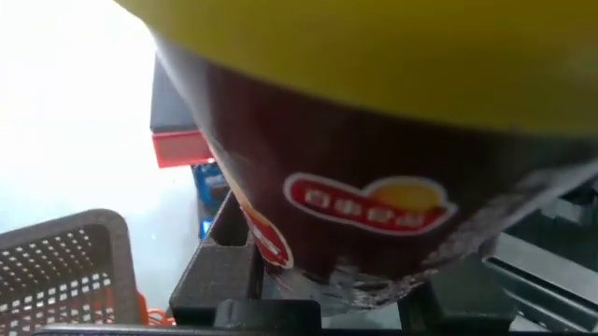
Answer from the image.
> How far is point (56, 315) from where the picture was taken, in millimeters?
328 millimeters.
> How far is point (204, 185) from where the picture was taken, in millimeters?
706 millimeters.
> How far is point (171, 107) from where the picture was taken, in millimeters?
348 millimeters.
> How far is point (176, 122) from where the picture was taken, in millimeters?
336 millimeters.
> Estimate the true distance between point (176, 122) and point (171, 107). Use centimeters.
2.4 centimeters or so.
